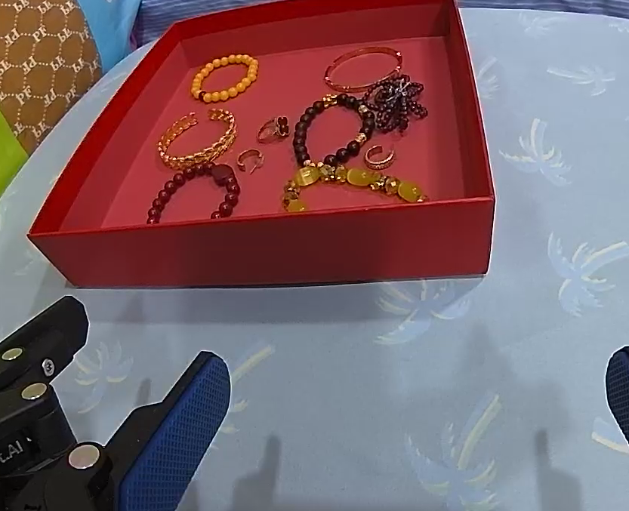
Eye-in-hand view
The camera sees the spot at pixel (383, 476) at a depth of 165 mm.
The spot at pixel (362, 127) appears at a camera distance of 281 mm.
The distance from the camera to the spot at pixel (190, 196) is 286 mm.
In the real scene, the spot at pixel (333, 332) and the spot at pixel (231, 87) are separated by 227 mm, point to point.
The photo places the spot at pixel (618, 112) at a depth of 248 mm.
